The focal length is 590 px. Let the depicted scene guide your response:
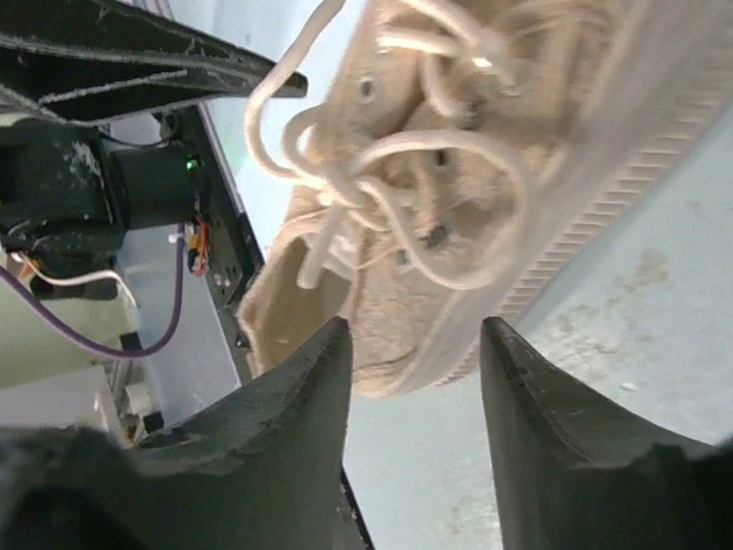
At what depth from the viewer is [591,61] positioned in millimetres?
123

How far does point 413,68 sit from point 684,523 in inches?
5.66

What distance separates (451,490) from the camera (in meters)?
0.285

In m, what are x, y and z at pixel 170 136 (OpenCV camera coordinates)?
(-0.157, -0.112, 0.482)

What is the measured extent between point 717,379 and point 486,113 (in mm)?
100

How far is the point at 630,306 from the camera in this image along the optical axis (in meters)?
0.178

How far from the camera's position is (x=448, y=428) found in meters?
0.275

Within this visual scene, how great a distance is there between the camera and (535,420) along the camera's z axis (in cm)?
8.1

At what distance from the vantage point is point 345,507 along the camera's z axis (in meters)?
0.395

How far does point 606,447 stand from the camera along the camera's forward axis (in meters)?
0.067

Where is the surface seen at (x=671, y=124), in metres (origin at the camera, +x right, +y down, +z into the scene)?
(0.076, -0.038, 0.138)

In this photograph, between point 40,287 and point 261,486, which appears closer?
point 261,486

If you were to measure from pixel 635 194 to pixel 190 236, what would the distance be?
0.441 metres

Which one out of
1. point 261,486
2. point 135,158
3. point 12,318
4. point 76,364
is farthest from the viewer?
point 76,364

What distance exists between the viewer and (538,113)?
0.134m

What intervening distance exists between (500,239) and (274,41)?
0.822 feet

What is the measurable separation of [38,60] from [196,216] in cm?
31.9

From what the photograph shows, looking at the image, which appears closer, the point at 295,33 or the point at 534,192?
the point at 534,192

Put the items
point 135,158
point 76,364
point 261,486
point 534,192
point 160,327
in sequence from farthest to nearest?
point 76,364
point 160,327
point 135,158
point 534,192
point 261,486

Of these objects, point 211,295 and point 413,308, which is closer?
point 413,308

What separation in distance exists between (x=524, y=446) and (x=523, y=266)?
0.101m

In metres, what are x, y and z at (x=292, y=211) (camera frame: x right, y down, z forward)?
(-0.025, -0.022, 0.202)

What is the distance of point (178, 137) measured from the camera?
0.482m
